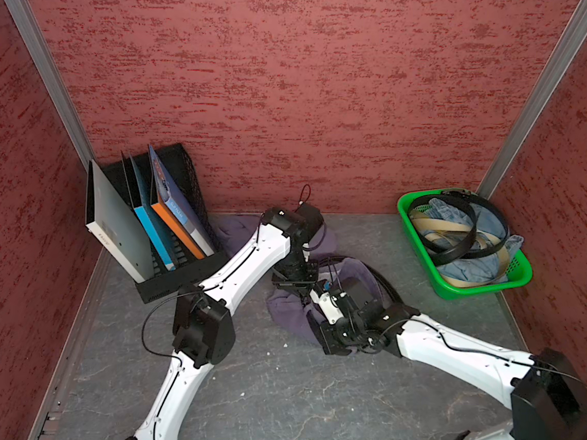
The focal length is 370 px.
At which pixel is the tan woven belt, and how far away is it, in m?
(421, 219), 1.143 m
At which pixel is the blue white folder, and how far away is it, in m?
(183, 201), 1.127 m
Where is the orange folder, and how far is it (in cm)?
(170, 224), 89.4 cm
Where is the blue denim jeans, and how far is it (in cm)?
(480, 231), 103.3 cm
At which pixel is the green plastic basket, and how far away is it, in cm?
(463, 246), 97.7 cm
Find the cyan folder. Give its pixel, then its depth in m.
(141, 202), 0.831 m
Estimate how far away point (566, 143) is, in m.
0.86
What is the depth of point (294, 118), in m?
0.99
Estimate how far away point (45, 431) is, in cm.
83.6
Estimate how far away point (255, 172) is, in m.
1.13
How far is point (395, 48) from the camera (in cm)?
85.0
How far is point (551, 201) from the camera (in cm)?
91.3
